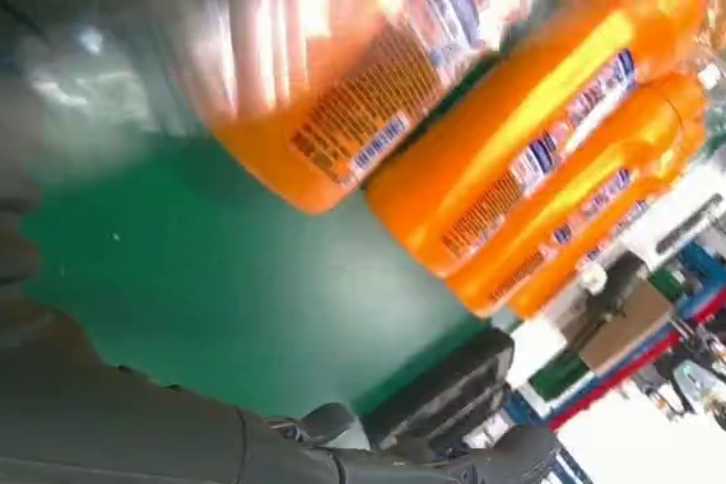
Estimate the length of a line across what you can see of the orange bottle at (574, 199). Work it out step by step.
Real size: about 25.7 cm
Edges: (466, 306), (698, 80)
Apparent size = sqrt((698 - 466)^2 + (306 - 80)^2) = 324 px
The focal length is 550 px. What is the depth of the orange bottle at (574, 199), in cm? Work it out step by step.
Distance from the camera = focal length * real size / apparent size = 550 * 25.7 / 324 = 43.6 cm
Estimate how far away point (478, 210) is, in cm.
33.3
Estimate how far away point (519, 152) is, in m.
0.32
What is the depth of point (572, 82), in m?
0.31
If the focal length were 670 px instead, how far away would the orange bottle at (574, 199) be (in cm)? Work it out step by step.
Distance from the camera = focal length * real size / apparent size = 670 * 25.7 / 324 = 53.1 cm
